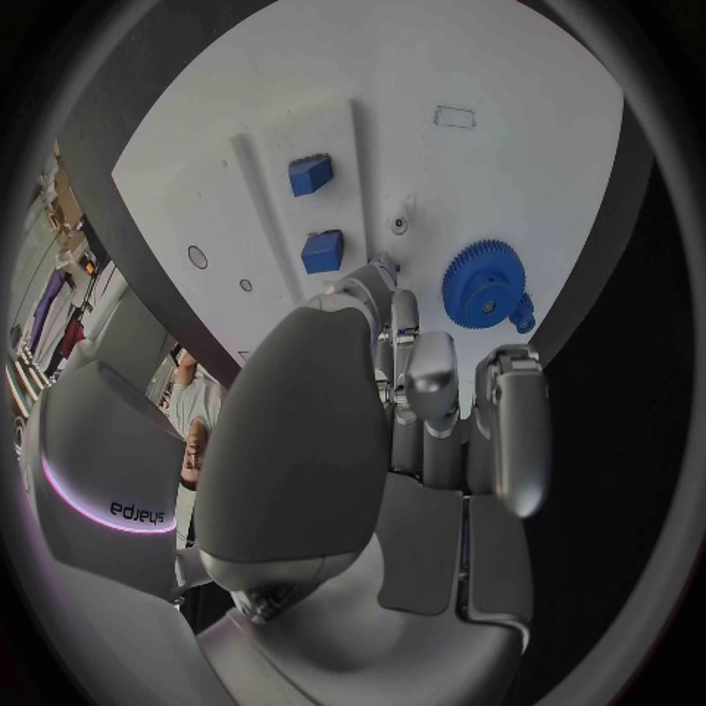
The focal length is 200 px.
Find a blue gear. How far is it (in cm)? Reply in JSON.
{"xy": [483, 284], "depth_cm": 10.8}
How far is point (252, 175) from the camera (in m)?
0.093
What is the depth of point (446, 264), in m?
0.124
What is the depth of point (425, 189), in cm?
9.3
